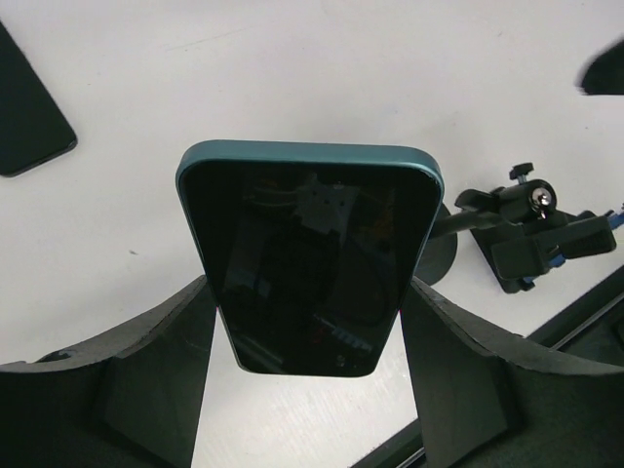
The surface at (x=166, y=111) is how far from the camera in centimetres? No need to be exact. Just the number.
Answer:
37
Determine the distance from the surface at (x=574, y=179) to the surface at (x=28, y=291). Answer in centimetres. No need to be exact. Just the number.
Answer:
62
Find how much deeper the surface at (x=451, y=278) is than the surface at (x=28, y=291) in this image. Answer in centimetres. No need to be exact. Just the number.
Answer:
11
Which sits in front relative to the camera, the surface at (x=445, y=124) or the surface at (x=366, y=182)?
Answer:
surface at (x=366, y=182)
